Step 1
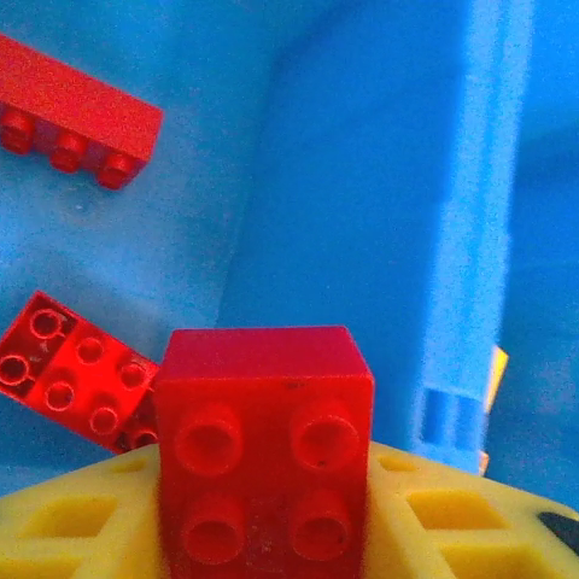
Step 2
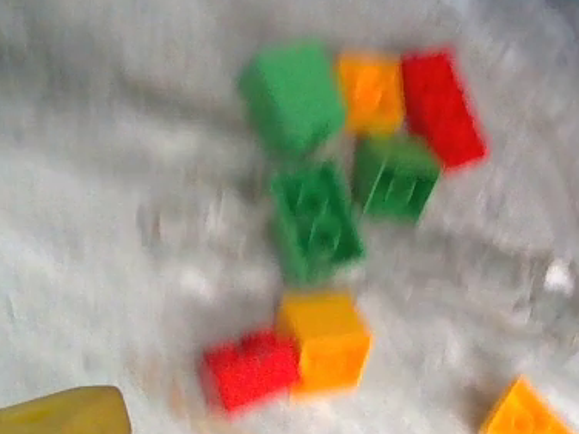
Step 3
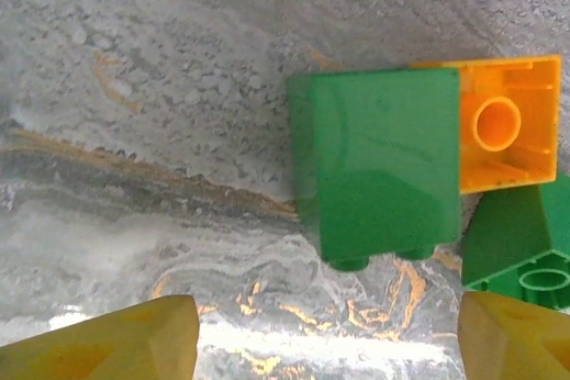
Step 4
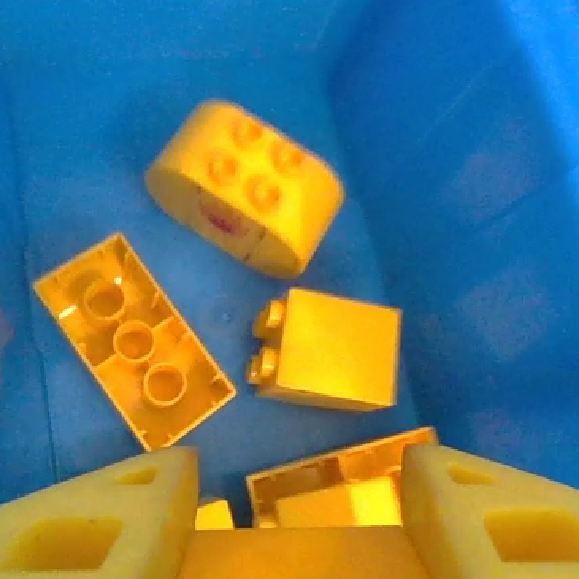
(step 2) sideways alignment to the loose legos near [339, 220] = 0.020 m left
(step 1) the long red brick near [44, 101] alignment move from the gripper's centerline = 0.065 m left and 0.062 m up
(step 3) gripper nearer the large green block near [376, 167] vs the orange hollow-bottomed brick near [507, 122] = the large green block
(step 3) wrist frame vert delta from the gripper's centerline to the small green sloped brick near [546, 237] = 0.008 m up
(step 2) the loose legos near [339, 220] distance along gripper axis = 0.165 m
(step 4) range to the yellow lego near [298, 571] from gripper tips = 0.017 m
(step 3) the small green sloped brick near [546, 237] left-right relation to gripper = right
